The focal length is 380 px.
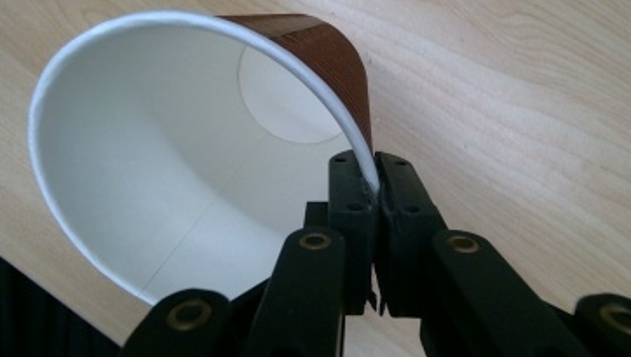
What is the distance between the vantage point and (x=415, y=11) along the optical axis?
0.220 meters

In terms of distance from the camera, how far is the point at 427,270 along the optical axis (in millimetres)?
73

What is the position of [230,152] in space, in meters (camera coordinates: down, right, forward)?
(-0.013, -0.042, 0.193)

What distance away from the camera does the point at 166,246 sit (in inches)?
6.04

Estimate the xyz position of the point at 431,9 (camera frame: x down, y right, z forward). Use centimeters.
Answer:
(-10.1, 6.9, 21.9)

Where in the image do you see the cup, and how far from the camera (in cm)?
(194,145), 17.8 cm

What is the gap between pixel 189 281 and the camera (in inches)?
5.82

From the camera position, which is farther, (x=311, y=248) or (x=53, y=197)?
(x=53, y=197)

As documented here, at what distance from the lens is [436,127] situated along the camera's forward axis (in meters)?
0.217

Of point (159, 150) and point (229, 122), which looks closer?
point (159, 150)

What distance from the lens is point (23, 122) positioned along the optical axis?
22.3 cm

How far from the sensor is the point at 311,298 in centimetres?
5.9

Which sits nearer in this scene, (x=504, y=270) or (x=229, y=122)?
(x=504, y=270)

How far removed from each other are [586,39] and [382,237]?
220mm

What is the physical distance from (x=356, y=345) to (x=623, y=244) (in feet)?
0.548

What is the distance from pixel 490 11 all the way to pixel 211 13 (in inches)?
6.52

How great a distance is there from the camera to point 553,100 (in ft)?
0.708

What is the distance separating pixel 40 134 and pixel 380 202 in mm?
91
